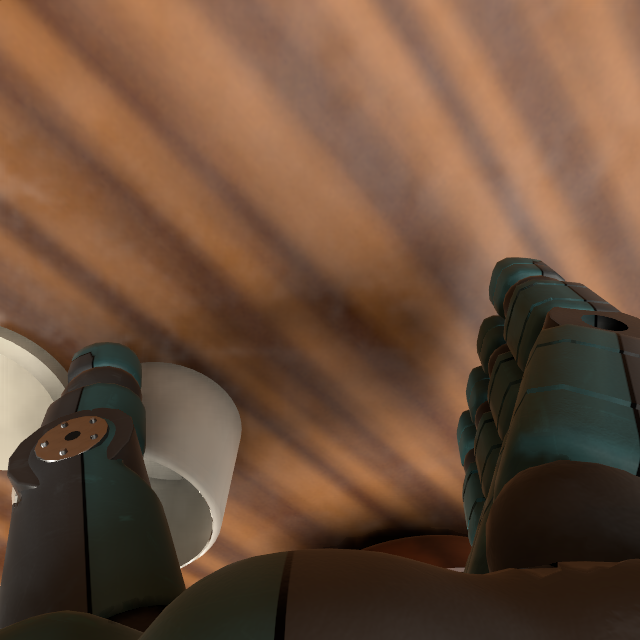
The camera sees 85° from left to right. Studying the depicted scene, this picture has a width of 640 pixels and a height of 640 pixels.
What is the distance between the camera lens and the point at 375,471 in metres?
0.262

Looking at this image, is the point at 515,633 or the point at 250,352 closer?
the point at 515,633

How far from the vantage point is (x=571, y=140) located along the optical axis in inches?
6.84

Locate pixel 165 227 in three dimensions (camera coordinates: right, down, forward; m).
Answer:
(-0.080, -0.048, 0.181)

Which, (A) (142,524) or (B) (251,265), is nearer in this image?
(A) (142,524)

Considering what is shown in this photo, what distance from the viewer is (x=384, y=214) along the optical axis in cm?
18.4

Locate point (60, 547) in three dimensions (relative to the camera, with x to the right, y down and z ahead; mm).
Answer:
(-55, 48, 74)

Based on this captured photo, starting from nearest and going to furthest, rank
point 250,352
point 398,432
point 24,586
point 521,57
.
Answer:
point 24,586, point 521,57, point 250,352, point 398,432

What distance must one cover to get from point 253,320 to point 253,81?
0.389 feet

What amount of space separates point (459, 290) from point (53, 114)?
22.2 cm

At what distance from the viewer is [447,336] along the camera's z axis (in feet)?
0.710

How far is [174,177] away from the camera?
172mm

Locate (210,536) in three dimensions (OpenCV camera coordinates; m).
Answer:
(-0.057, 0.112, 0.181)

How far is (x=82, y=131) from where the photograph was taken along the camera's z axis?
16.2 cm

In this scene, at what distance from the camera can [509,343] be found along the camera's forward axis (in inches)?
4.80

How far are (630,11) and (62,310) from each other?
314mm

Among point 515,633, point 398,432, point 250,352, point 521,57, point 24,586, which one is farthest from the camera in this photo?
point 398,432

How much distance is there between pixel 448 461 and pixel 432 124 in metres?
0.225

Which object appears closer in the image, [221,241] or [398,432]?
[221,241]

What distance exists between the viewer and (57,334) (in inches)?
7.99

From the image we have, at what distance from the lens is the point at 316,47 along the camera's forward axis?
0.153m

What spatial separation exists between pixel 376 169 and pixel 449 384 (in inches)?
5.66

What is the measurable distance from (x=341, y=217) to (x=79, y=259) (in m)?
0.141
